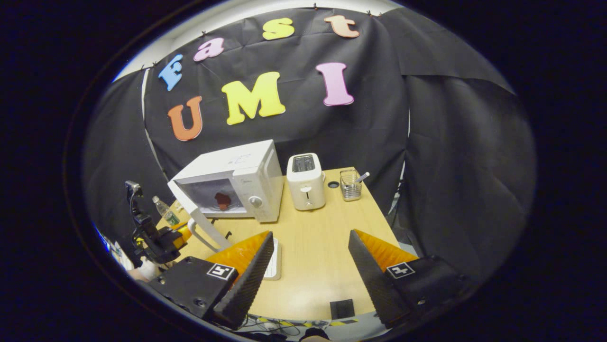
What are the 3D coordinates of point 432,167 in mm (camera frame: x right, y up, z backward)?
(723, 44, -642)

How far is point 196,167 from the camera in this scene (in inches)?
19.27

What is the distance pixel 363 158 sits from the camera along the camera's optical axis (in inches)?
34.62

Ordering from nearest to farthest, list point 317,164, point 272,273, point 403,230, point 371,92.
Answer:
point 272,273 → point 317,164 → point 371,92 → point 403,230

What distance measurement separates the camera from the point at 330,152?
86.2cm

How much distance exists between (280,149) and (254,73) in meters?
0.542

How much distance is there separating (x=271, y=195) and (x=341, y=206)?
0.263 m

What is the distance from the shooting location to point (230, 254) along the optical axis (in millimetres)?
91

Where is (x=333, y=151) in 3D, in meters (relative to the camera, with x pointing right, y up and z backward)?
(0.159, 0.150, -0.860)

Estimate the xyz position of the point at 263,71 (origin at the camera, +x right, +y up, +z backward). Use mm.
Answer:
(-235, 650, -640)

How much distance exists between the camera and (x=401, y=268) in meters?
0.061

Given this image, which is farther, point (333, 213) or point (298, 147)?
point (298, 147)

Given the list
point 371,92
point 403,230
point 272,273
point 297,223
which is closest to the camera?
point 272,273

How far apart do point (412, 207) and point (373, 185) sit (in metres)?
0.375

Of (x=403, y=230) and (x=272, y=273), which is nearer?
(x=272, y=273)

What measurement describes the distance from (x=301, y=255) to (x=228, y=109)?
0.890 m

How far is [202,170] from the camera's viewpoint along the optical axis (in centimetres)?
45.5

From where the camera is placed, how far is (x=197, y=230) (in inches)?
19.38

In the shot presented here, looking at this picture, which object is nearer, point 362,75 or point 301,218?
point 301,218

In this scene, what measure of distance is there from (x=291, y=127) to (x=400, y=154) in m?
0.727

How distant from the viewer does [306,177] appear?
1.627ft

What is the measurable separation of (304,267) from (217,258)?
1.128 feet

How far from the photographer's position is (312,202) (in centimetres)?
53.7
